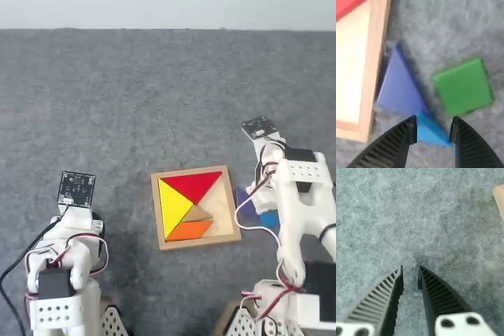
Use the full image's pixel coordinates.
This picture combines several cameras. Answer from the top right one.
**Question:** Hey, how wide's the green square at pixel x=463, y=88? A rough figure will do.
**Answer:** roughly 4 cm

